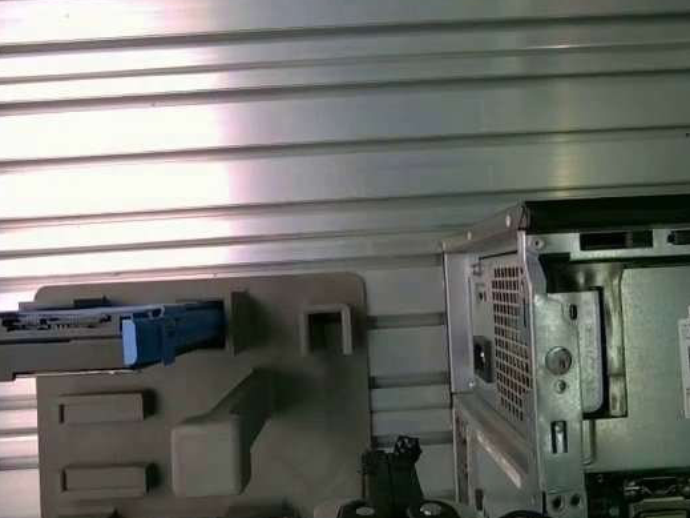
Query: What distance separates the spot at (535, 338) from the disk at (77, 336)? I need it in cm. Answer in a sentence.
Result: Going straight from the spot at (535, 338) to the disk at (77, 336) covers 16.8 cm.
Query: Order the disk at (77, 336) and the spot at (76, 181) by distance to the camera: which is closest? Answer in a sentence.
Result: Measured from the camera, the closer of the disk at (77, 336) and the spot at (76, 181) is the disk at (77, 336).
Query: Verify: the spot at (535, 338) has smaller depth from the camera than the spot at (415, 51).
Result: yep
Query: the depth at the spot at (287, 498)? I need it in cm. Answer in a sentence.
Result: The photo places the spot at (287, 498) at a depth of 34.1 cm.
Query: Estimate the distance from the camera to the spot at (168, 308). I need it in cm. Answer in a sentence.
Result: The z-distance from the camera to the spot at (168, 308) is 23.4 cm.
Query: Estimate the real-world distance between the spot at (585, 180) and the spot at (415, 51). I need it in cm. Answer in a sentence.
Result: The spot at (585, 180) and the spot at (415, 51) are 14.6 cm apart.
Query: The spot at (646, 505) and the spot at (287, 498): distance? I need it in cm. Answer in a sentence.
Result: In the real scene, the spot at (646, 505) and the spot at (287, 498) are separated by 22.9 cm, point to point.
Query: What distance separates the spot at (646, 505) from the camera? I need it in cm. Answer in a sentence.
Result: Seen from the camera, the spot at (646, 505) lies at a depth of 32.4 cm.
